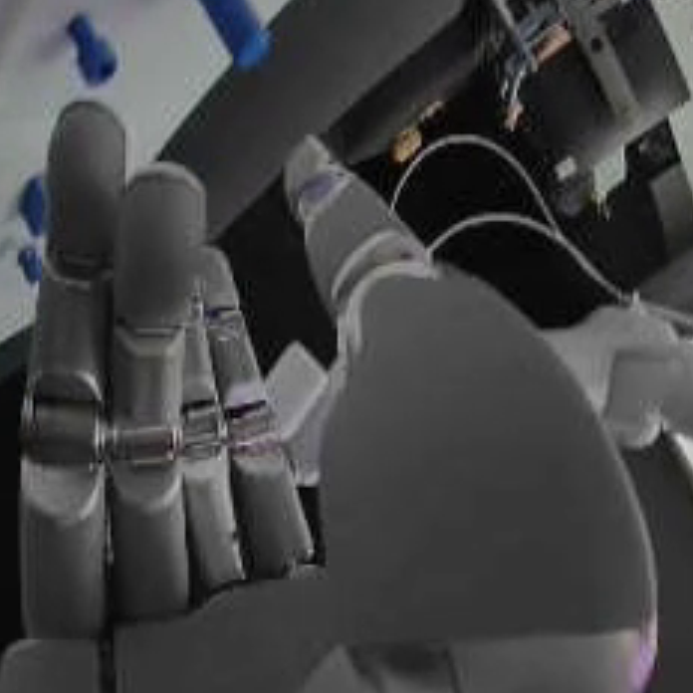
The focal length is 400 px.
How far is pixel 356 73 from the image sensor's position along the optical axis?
0.46 meters

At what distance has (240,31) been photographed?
11.8 cm

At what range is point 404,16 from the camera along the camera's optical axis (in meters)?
0.38

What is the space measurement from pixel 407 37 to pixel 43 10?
0.49 m

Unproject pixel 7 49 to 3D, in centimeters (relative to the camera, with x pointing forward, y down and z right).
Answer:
(8.5, -7.7, -10.7)

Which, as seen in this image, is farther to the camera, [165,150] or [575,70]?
[575,70]

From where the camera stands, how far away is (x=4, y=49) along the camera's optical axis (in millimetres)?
84

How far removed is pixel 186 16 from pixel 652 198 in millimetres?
3539

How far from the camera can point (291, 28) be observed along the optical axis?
0.792 ft

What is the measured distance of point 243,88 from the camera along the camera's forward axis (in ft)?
0.90

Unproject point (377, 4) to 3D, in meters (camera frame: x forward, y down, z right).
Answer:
(0.302, -0.239, 0.031)

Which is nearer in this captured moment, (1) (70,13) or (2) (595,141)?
(1) (70,13)

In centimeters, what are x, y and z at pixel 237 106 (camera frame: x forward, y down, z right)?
(29.8, -15.8, -8.7)

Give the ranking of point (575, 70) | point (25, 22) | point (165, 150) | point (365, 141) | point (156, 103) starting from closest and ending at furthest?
point (25, 22) → point (156, 103) → point (165, 150) → point (575, 70) → point (365, 141)

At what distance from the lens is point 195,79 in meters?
0.21

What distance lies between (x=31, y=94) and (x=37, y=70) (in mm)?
11

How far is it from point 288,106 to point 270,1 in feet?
0.69

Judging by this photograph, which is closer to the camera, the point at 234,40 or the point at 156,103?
the point at 234,40

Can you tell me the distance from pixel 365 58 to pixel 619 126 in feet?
3.29

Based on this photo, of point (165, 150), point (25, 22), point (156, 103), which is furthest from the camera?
point (165, 150)

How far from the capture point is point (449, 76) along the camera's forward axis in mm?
1227

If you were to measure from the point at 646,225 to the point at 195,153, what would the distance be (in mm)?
3436

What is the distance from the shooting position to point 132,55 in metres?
0.14
